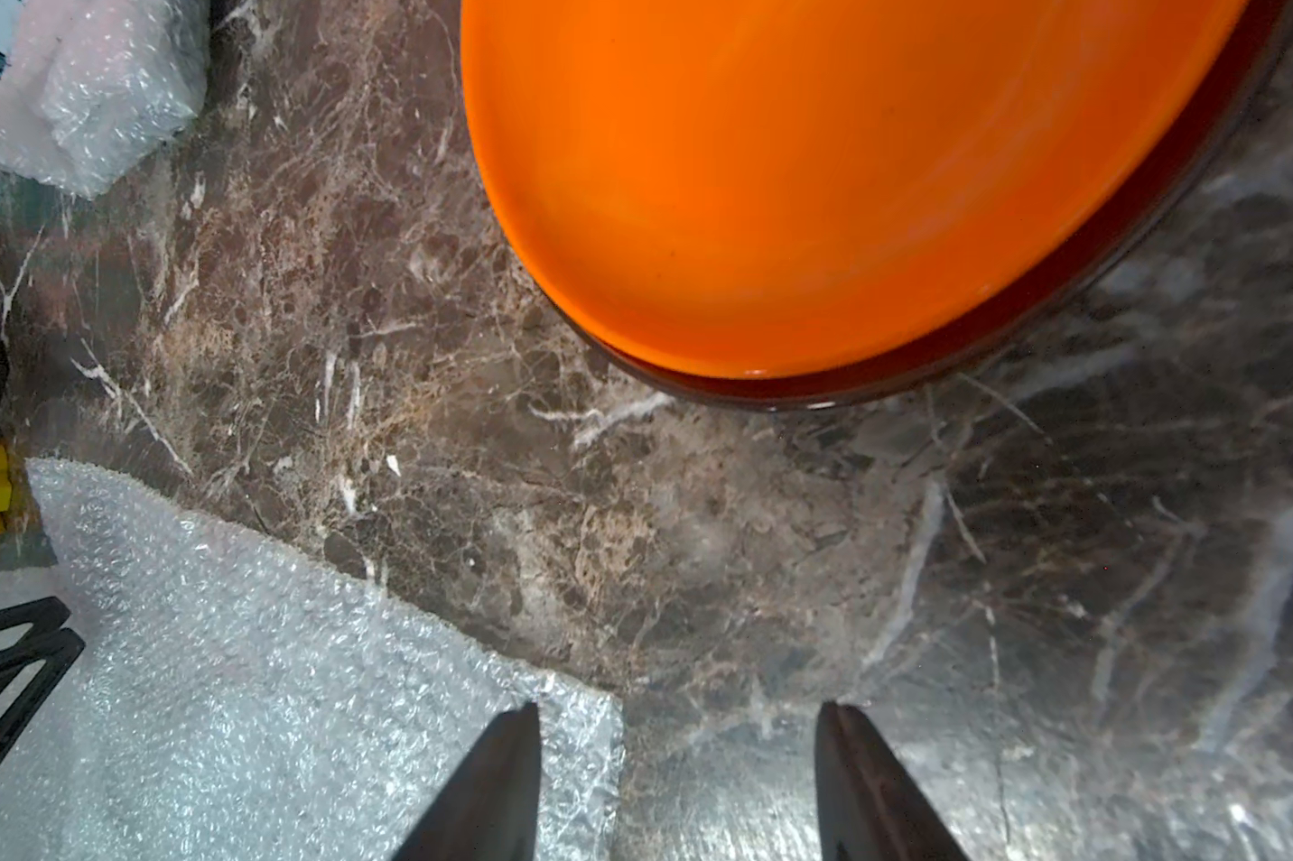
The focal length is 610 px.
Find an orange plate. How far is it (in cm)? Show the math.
Location: (823, 63)
Edge pixels: (467, 109), (1179, 109)
Size in the image = 1179 − 467 = 712 px
Physical size ≈ 13.8 cm
Depth = focal length × physical size ÷ size in the image = 610 × 13.8 ÷ 712 = 11.8 cm
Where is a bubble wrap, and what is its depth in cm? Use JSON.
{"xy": [257, 726], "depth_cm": 27.4}
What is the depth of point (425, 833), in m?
0.069
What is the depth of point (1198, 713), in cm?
10.3
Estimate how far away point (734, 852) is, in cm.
15.1
